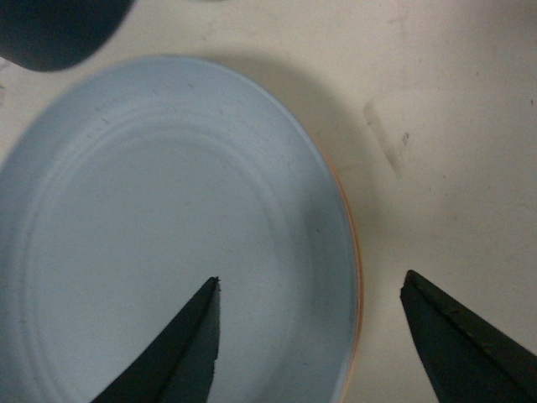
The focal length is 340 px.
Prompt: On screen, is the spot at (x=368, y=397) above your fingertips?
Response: No

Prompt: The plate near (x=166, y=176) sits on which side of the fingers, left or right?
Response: Left

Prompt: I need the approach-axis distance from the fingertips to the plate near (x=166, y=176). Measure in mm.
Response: 100 millimetres

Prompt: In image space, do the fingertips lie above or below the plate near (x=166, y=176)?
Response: Below

